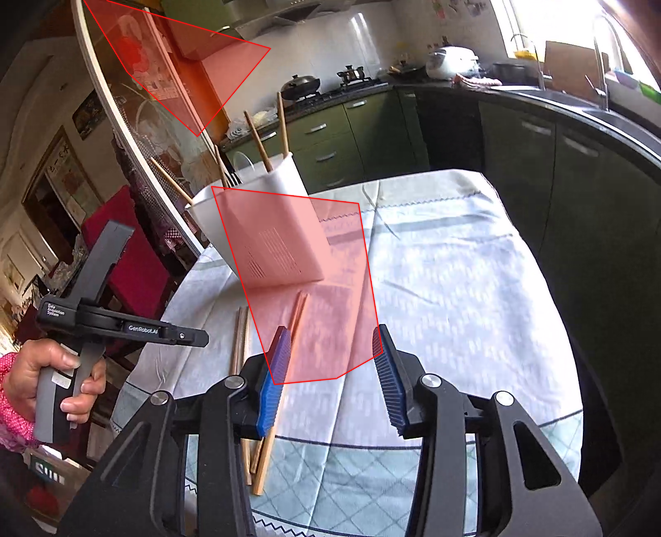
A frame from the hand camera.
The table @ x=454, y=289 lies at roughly 25.1 centimetres from the camera.
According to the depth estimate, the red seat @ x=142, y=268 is 99.9 centimetres from the camera.
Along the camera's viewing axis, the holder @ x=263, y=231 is 28.2 centimetres out.
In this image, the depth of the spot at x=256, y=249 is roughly 30.7 centimetres.
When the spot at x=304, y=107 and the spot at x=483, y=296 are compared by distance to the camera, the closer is the spot at x=483, y=296.
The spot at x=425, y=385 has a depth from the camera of 7.3 centimetres.
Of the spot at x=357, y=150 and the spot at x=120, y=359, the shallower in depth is the spot at x=120, y=359.
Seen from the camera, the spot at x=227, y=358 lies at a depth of 29.2 centimetres.
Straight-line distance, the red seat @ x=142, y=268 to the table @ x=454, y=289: 128.0 centimetres.
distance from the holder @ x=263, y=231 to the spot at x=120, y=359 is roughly 141.8 centimetres
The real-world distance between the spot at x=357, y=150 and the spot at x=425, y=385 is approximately 183.3 centimetres.
